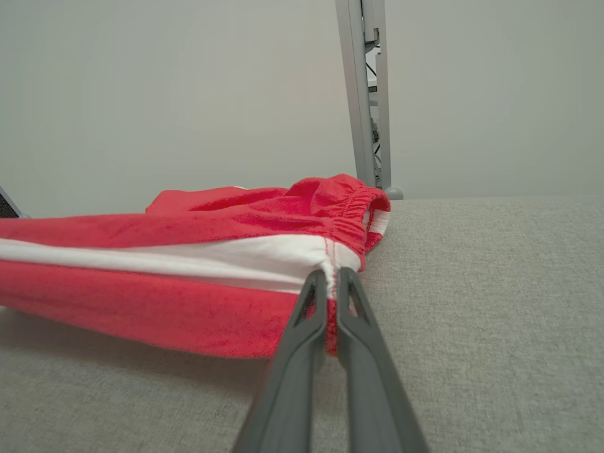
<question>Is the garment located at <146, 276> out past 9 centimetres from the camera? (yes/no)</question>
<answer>Yes.</answer>
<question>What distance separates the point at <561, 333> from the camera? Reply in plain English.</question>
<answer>The point at <561, 333> appears at a camera distance of 14.8 centimetres.</answer>
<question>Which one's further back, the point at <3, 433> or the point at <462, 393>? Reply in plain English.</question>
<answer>Of the two, the point at <3, 433> and the point at <462, 393>, the farther is the point at <3, 433>.</answer>
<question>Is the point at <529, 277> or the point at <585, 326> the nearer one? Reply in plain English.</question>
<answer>Of the point at <529, 277> and the point at <585, 326>, the shallower in depth is the point at <585, 326>.</answer>
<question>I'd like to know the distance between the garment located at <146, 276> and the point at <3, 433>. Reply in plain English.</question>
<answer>A straight line from the garment located at <146, 276> to the point at <3, 433> would be 13.0 centimetres long.</answer>
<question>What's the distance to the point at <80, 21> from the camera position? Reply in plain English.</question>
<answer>From where the picture was taken, the point at <80, 21> is about 59.7 centimetres away.</answer>
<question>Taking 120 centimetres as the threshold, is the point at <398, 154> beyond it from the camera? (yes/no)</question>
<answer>No.</answer>
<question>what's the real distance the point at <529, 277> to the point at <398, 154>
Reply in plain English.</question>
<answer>The segment joining the point at <529, 277> and the point at <398, 154> has a length of 42.3 centimetres.</answer>
